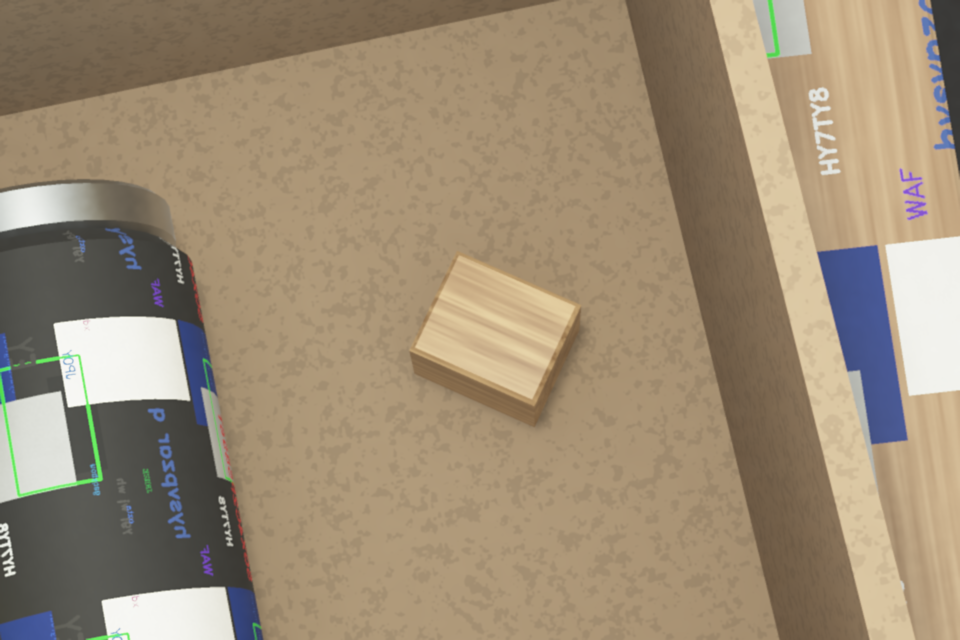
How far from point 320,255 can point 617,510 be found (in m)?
0.12

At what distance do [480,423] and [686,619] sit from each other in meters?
0.09

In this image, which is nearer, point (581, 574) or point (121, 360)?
point (121, 360)

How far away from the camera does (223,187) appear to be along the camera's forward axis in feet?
2.49

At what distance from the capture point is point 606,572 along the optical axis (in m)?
0.73

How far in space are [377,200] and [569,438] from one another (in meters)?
0.10

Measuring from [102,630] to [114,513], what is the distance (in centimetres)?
3.2

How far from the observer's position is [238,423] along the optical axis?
2.429ft

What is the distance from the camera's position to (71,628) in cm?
63.8

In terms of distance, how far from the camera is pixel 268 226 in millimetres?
755

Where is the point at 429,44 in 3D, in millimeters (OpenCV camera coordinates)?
(-16, -88, 769)

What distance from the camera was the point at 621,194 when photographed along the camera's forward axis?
0.76m

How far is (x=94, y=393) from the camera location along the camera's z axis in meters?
0.66

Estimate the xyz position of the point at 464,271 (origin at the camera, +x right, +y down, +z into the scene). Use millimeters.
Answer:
(-5, -14, 715)

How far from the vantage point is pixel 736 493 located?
0.73 metres

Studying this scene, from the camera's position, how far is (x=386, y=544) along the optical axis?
0.73 meters

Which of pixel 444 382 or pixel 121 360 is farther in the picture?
pixel 444 382

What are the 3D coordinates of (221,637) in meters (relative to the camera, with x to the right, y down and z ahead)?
(-0.070, 0.086, 0.654)

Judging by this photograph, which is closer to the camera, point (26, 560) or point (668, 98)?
point (26, 560)

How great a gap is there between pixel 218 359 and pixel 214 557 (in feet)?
0.33

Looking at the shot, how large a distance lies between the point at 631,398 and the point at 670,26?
12.5 centimetres
